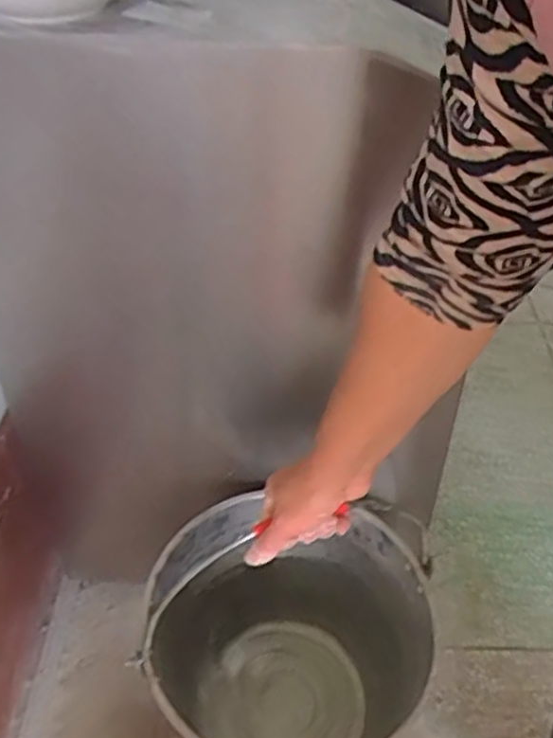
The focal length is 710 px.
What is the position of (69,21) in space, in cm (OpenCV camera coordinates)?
(-17.3, -29.0, 57.9)

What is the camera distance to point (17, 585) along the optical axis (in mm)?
1054

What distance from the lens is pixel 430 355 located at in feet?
1.661

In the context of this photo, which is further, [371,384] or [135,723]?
[135,723]

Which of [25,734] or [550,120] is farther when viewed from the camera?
[25,734]

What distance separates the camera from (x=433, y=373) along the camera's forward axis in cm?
51.7

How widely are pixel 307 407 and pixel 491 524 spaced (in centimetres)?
57.1

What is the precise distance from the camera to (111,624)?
1188 mm

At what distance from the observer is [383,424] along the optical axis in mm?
552

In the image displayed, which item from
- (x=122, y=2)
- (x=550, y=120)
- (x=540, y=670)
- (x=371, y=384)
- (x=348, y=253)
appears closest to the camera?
(x=550, y=120)

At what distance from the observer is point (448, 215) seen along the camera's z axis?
1.188ft

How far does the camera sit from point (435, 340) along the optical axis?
0.495 meters

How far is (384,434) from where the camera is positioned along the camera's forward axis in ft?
1.843

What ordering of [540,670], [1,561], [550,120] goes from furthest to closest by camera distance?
[540,670] > [1,561] > [550,120]

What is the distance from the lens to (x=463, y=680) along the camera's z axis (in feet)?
3.665

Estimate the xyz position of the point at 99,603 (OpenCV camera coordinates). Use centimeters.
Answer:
(-28.6, 37.7, 120.6)

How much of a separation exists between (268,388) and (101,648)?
1.833ft

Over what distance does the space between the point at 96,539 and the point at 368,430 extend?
2.401 feet

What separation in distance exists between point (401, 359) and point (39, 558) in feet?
2.596

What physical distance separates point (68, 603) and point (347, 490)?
2.459ft

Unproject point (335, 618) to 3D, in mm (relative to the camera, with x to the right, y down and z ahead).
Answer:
(82, 340, 1011)

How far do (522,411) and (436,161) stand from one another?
1230 millimetres

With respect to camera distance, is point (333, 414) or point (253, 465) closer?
point (333, 414)
